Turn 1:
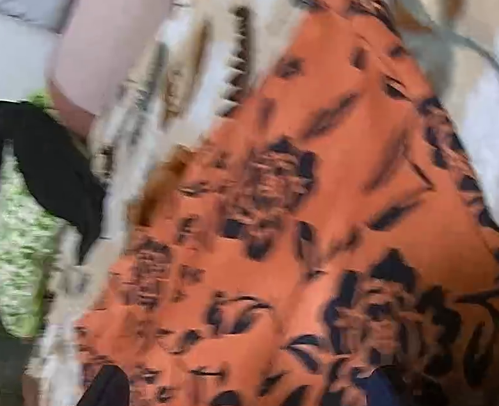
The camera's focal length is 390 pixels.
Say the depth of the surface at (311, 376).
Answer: ~15.5 cm
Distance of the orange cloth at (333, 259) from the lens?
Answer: ~16.6 cm
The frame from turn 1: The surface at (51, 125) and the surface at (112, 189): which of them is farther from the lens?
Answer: the surface at (51, 125)
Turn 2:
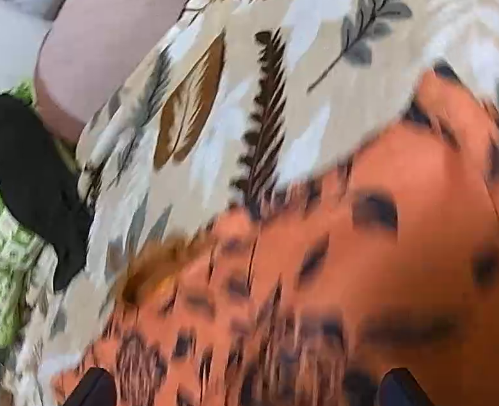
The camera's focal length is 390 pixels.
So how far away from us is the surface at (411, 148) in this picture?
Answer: ~15.3 cm
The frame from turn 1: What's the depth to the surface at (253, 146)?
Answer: ~25.7 cm
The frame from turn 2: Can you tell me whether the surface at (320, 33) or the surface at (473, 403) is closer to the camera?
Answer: the surface at (473, 403)
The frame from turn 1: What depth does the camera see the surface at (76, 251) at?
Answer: ~67.5 cm
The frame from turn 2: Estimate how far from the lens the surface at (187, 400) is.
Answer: ~21.8 cm
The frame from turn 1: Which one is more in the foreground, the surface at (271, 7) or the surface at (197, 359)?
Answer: the surface at (197, 359)
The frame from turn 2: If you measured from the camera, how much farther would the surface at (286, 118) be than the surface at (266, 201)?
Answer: ~4.7 cm
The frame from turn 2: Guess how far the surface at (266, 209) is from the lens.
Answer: ~22.6 cm
